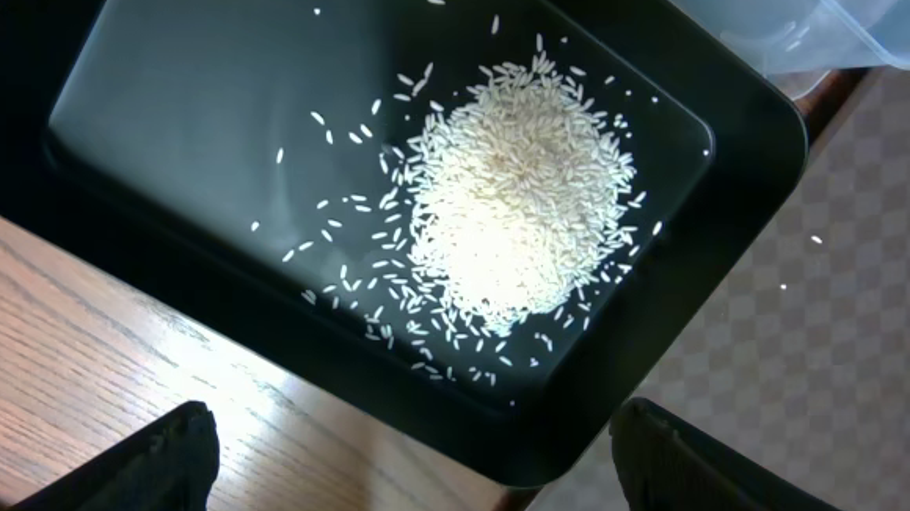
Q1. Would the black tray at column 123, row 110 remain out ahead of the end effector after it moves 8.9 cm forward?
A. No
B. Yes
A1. B

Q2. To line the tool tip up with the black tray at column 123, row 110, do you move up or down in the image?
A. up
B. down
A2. A

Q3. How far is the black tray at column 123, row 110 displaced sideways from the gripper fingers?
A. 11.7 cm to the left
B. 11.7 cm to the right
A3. A

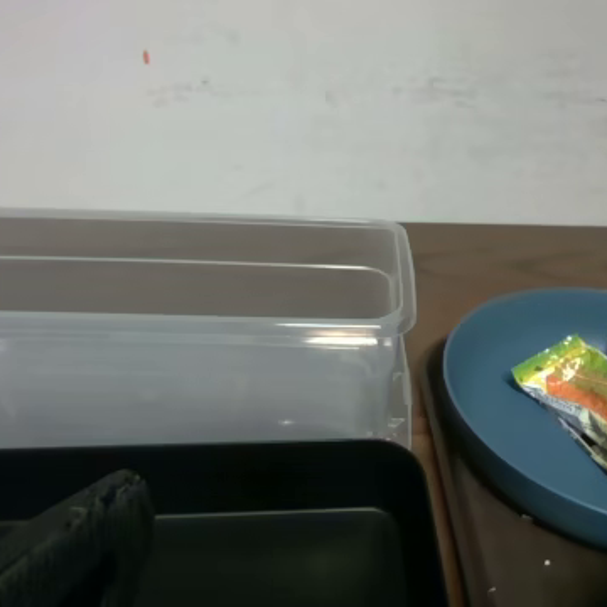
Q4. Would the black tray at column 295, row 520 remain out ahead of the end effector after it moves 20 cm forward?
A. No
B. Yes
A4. A

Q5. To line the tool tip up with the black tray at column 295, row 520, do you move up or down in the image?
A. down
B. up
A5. A

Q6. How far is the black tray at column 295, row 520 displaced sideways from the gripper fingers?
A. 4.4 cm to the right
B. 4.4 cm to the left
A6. B

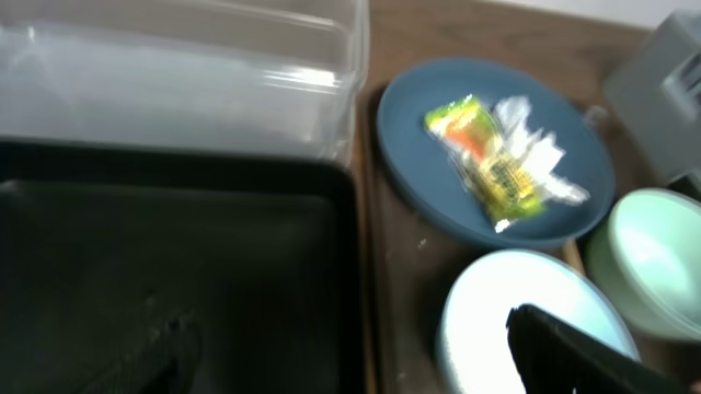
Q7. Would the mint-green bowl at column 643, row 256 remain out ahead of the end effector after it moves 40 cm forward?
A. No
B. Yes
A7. A

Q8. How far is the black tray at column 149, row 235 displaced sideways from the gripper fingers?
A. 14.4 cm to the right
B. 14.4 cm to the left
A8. B

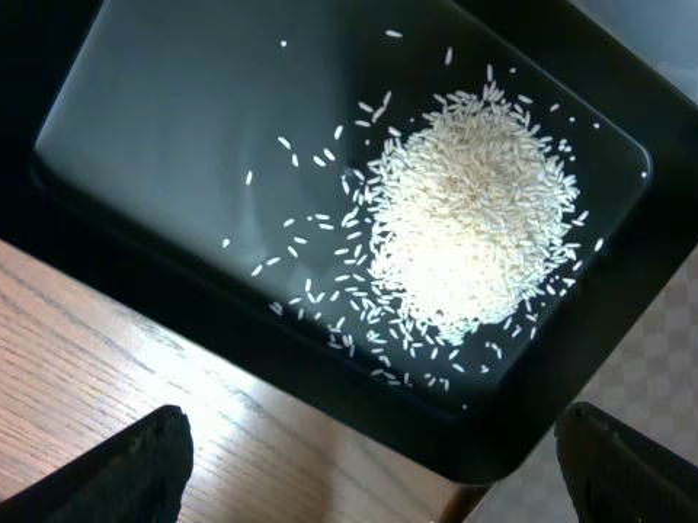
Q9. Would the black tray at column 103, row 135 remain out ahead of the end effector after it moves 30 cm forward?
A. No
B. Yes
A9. A

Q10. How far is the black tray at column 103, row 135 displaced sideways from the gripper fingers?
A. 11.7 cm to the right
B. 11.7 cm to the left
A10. B

